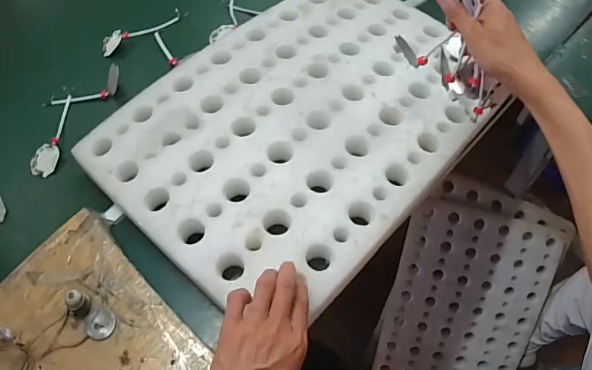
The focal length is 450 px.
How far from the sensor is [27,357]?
0.406 meters

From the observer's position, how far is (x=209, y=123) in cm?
56.0

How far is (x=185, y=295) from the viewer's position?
47.3cm

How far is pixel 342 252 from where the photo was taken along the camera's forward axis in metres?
0.462

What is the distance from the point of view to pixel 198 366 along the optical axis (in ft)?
1.354

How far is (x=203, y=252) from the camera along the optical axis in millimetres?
463

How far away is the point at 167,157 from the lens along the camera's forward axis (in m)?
0.533

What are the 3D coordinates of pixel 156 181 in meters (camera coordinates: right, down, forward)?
(-0.166, -0.007, 0.513)

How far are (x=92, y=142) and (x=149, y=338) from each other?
0.276 meters

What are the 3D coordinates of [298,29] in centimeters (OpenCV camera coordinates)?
(0.2, -24.2, 66.4)

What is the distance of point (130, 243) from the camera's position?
51.5cm

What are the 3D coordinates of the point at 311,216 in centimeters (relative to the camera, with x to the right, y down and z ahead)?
(1.7, 3.4, 48.6)

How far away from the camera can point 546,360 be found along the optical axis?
1.130m
